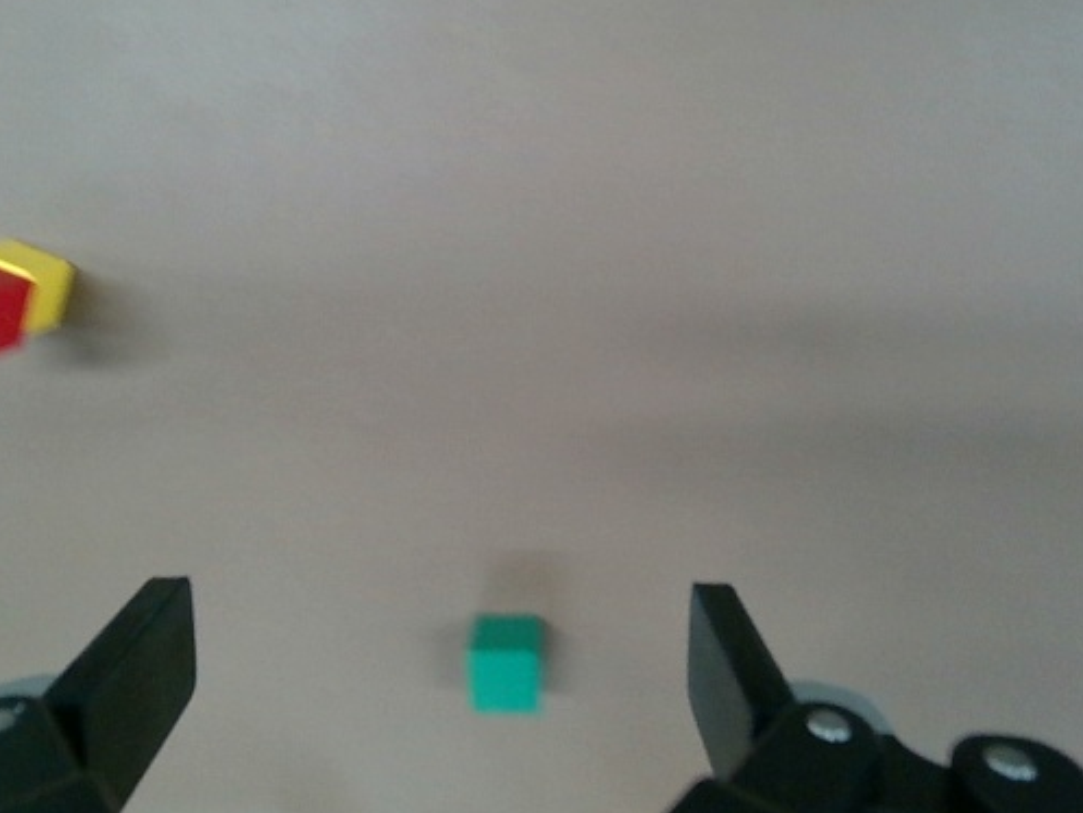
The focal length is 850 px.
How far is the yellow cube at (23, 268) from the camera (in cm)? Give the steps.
Physical span ≈ 7.0 cm
Endpoints: (0, 240), (63, 316)
Apparent span = √((63 - 0)² + (316 - 240)²) = 99 px
Depth = focal length · physical span / apparent span = 850 · 7.0 / 99 = 60.1 cm
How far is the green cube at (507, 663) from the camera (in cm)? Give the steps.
Physical span ≈ 5.0 cm
Endpoints: (468, 662), (540, 665)
Apparent span = √((540 - 468)² + (665 - 662)²) = 72 px
Depth = focal length · physical span / apparent span = 850 · 5.0 / 72 = 59.0 cm
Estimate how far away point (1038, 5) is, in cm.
52.9
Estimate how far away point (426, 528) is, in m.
0.631
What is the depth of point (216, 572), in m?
0.652
